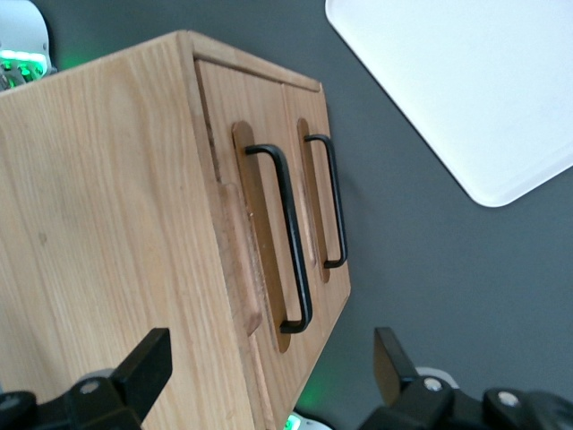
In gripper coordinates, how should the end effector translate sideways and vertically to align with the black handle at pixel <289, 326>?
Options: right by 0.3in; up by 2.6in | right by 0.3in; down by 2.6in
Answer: right by 0.3in; down by 2.6in
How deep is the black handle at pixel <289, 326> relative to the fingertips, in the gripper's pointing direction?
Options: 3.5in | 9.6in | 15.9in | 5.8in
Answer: 5.8in
